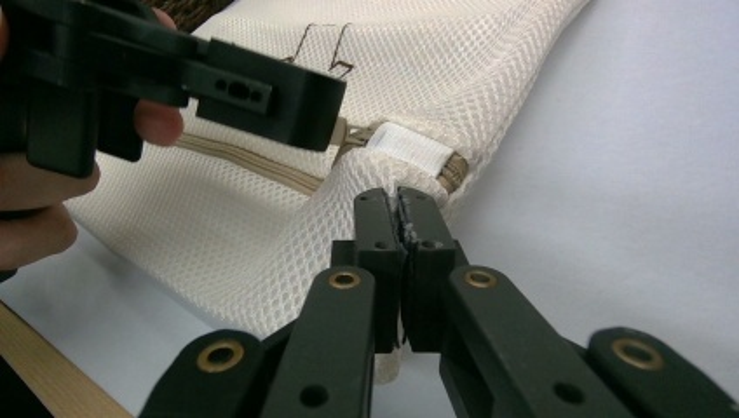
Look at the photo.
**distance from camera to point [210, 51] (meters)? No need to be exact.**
0.11

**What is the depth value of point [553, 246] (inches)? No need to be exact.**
5

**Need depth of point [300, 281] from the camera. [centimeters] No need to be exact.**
13

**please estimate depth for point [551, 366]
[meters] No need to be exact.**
0.05

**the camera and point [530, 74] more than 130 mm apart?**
yes

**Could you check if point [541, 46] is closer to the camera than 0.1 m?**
no

